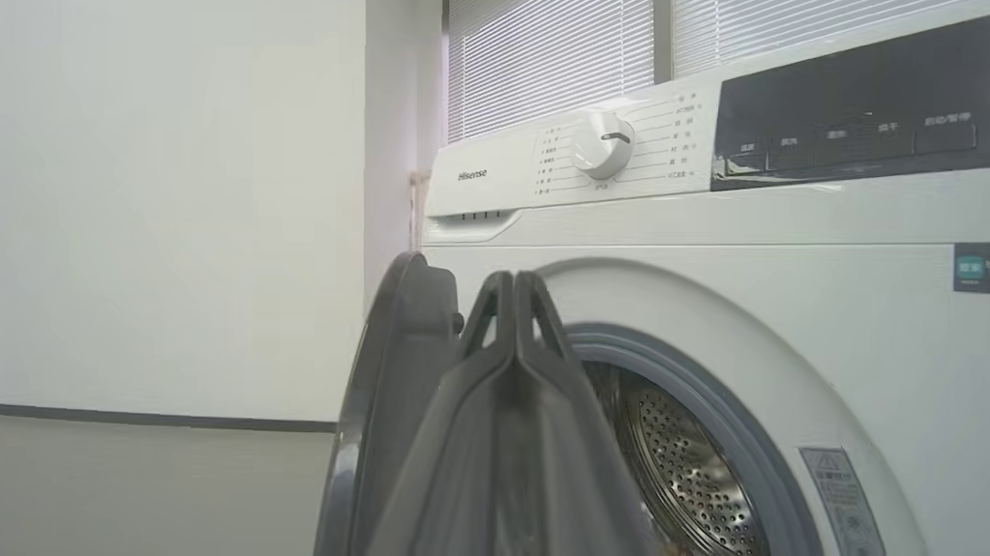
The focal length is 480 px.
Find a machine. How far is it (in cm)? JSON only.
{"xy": [812, 225], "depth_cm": 29.5}
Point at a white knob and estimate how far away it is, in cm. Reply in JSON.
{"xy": [601, 148], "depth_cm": 44.9}
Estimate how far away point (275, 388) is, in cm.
156.8
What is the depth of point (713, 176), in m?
0.36
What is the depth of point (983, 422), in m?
0.22
